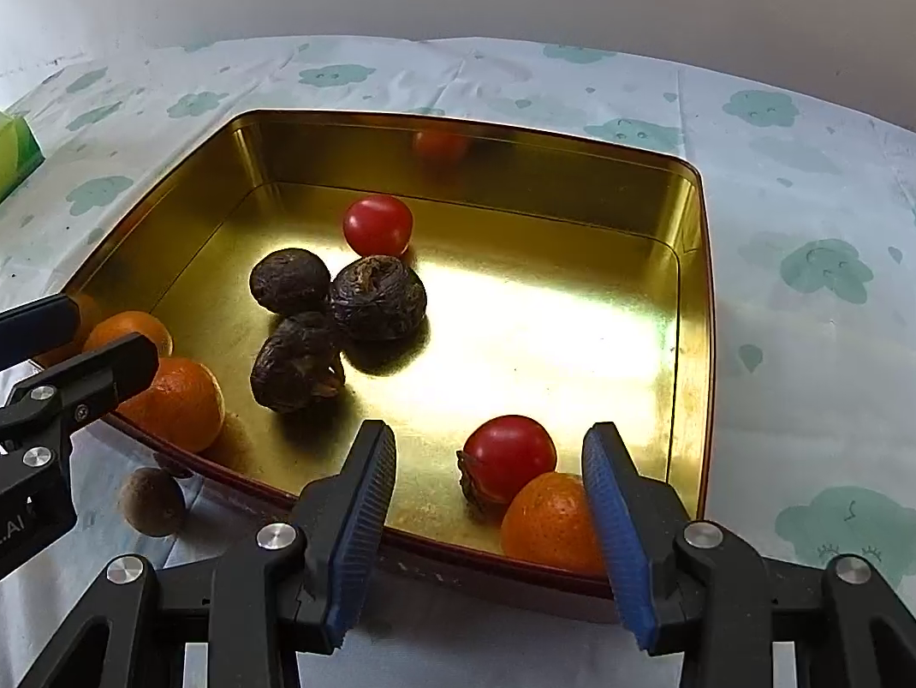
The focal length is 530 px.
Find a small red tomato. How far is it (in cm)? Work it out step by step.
Pixel: (378, 224)
Edge pixels: (342, 225), (412, 225)
Apparent span = 412 - 342 = 70 px
Physical span ≈ 3.1 cm
Depth = focal length * physical span / apparent span = 530 * 3.1 / 70 = 23.5 cm
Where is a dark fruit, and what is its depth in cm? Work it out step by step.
Pixel: (378, 301)
Edge pixels: (328, 300), (425, 296)
Apparent span = sqrt((425 - 328)^2 + (300 - 296)^2) = 97 px
Physical span ≈ 3.8 cm
Depth = focal length * physical span / apparent span = 530 * 3.8 / 97 = 20.8 cm
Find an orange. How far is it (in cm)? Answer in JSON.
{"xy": [550, 529], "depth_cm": 12.1}
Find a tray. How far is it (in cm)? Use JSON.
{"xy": [559, 258], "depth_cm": 24.0}
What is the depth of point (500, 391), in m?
0.194
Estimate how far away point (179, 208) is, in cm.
22.5
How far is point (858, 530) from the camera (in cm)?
14.6
